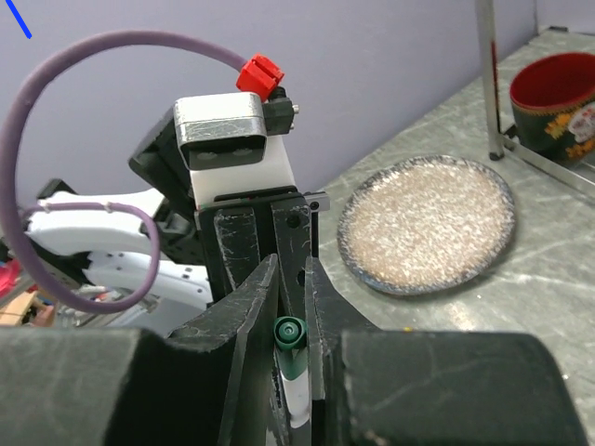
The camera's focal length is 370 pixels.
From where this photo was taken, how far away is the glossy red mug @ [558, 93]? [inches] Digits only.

20.0

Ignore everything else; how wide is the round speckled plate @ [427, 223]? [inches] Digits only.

10.6

